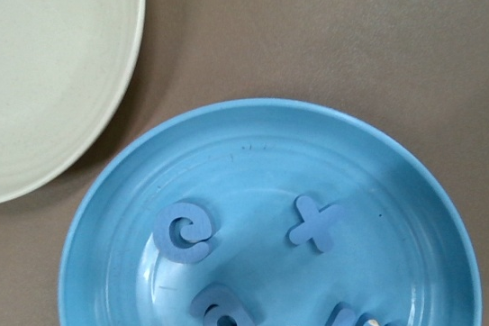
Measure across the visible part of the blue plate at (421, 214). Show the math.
Actual size ~ 19.4 cm
Edge pixels: (60, 264), (476, 264)
Apparent size = 476 - 60 = 416 px
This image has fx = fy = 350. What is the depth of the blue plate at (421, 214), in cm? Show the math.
Distance from the camera = focal length * actual size / apparent size = 350 * 19.4 / 416 = 16.3 cm
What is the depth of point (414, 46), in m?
0.169
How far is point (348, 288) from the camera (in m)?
0.181
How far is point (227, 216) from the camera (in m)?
0.183
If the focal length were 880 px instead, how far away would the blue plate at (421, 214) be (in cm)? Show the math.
Distance from the camera = focal length * actual size / apparent size = 880 * 19.4 / 416 = 41.0 cm
